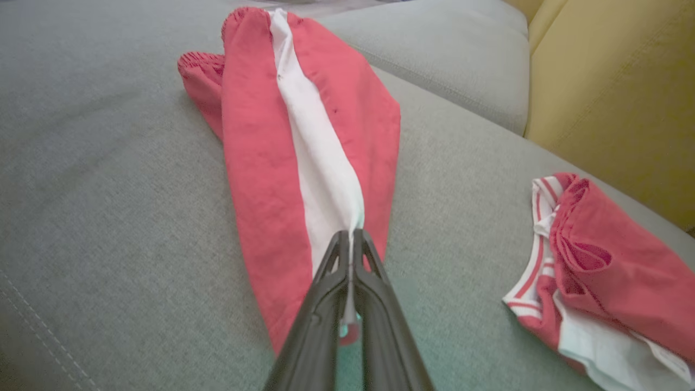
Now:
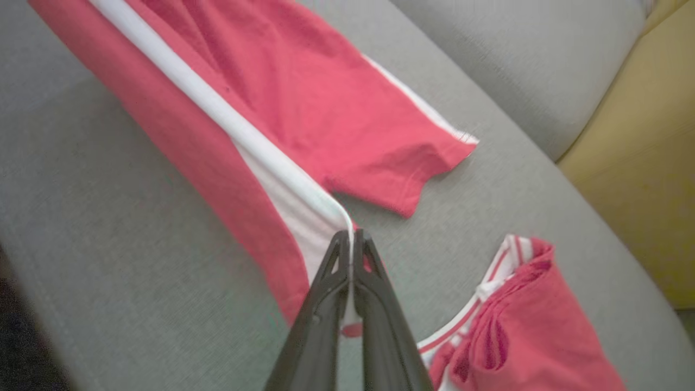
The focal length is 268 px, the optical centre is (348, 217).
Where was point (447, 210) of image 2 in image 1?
[472, 174]
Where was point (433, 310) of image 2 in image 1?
[508, 256]
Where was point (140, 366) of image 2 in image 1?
out of view
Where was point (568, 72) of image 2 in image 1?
[497, 79]
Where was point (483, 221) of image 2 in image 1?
[505, 178]
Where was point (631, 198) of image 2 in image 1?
[596, 151]
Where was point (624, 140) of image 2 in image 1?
[568, 109]
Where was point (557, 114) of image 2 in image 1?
[505, 109]
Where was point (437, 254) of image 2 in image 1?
[485, 209]
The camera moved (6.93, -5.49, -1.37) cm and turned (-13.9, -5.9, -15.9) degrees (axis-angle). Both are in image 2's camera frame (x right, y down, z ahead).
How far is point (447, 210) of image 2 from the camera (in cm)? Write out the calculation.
Match in image 1: (472, 174)
Lens distortion: small
With the camera's turn undone = (472, 174) rotated by (13.9, 5.9, 15.9) degrees = (533, 145)
Parallax in x = 533 - 447 = 86 px
Pixels from centre = 533 - 348 = 185 px
Depth = (focal length * move right - pixels from centre * move ahead) / parallax = (268 * 6.93 - 185 * (-1.37)) / 86 = (1857.24 - (-253.45)) / 86 = 2110.69 / 86 = 24.5 cm
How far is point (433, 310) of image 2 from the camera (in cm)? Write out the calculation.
Match in image 1: (508, 256)
Lens distortion: small
With the camera's turn undone = (508, 256) rotated by (13.9, 5.9, 15.9) degrees = (534, 240)
Parallax in x = 534 - 433 = 101 px
Pixels from centre = 534 - 348 = 186 px
Depth = (focal length * move right - pixels from centre * move ahead) / parallax = (268 * 6.93 - 186 * (-1.37)) / 101 = (1857.24 - (-254.82)) / 101 = 2112.06 / 101 = 20.9 cm
